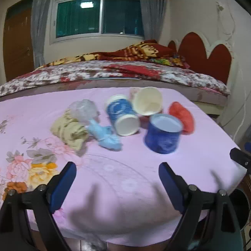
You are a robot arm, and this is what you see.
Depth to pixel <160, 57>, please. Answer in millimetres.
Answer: 1264 mm
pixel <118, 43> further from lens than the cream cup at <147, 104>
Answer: Yes
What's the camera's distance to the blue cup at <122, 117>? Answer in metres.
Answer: 0.235 m
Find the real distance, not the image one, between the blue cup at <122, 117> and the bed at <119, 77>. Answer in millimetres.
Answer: 430 mm
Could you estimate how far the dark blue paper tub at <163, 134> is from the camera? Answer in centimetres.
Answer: 20.9 cm
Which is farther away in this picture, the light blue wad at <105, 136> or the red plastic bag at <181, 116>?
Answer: The red plastic bag
